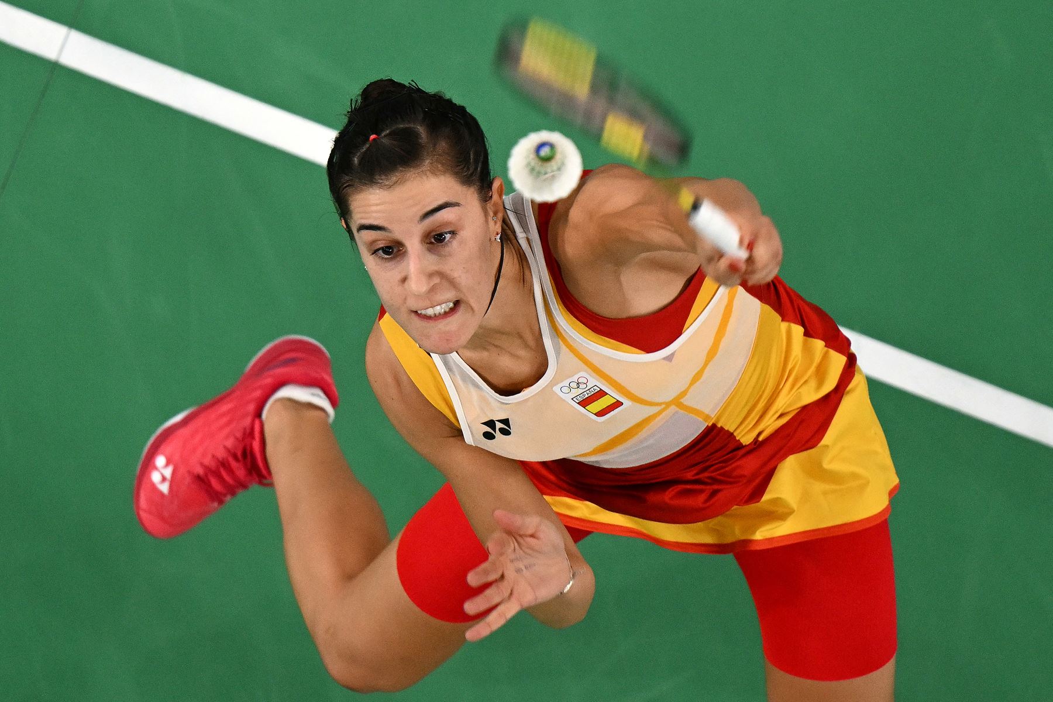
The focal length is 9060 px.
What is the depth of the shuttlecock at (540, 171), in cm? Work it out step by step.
Edge pixels: (507, 166), (582, 166)
Physical span: about 7.0 cm
Apparent span = 582 - 507 = 75 px
Distance = focal length * physical span / apparent span = 9060 * 7.0 / 75 = 845.6 cm
